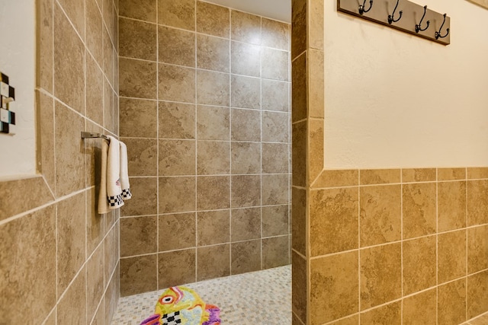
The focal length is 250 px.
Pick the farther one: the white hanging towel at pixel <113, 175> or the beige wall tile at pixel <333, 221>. the white hanging towel
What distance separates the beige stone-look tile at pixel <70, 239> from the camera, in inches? approx. 38.5 inches
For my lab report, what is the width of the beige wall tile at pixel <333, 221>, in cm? approx. 28.7 centimeters
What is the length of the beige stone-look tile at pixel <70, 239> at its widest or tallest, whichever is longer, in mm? approx. 382 millimeters
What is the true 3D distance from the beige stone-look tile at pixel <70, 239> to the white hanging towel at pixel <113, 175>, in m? approx. 0.386 meters
